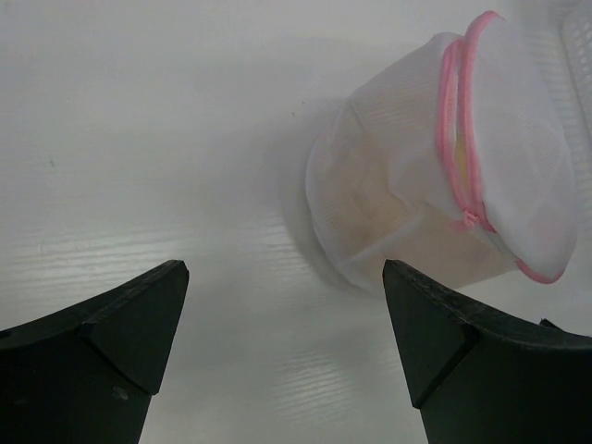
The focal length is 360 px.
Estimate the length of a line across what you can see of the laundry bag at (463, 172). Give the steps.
Actual size: about 17.2 cm
Edge pixels: (319, 241), (561, 127)
Size in pixels = sqrt((561 - 319)^2 + (241 - 127)^2) = 268 px
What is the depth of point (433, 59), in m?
0.189
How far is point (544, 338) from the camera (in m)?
0.067
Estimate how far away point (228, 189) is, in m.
0.280
